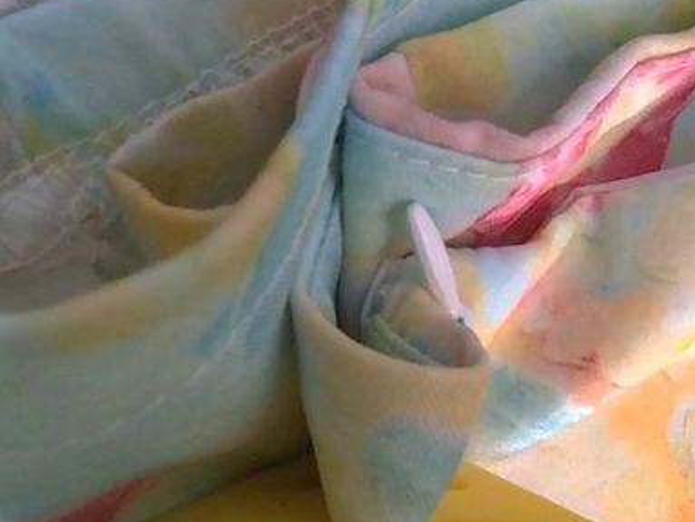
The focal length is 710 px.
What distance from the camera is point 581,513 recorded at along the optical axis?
0.362ft

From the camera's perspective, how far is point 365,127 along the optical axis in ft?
0.214

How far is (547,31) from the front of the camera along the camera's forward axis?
79 mm

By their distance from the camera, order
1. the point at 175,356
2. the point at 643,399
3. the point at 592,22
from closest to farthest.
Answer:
the point at 175,356 → the point at 592,22 → the point at 643,399

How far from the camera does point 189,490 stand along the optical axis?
0.232ft

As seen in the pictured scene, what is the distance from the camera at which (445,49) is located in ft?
0.240

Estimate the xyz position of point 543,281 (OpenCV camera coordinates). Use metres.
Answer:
(0.023, 0.002, 0.084)

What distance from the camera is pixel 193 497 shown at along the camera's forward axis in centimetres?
7.2

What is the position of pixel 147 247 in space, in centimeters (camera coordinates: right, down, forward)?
(-1.7, -0.1, 6.3)

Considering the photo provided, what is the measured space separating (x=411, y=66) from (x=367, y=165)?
0.013 metres

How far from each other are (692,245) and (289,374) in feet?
0.176

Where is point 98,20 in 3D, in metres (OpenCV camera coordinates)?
(-0.023, -0.022, 0.064)

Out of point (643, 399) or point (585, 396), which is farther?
point (643, 399)

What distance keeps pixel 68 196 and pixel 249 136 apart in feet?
0.057

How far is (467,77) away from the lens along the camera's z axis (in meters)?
0.074

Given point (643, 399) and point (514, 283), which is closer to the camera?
point (514, 283)

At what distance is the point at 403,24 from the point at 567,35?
0.80 inches

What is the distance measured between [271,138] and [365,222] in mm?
12

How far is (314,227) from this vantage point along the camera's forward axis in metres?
0.066

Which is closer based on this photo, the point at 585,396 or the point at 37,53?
the point at 37,53

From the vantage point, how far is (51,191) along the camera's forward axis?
0.208 feet

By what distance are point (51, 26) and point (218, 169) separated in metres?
0.019

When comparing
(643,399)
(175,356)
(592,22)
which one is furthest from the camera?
(643,399)
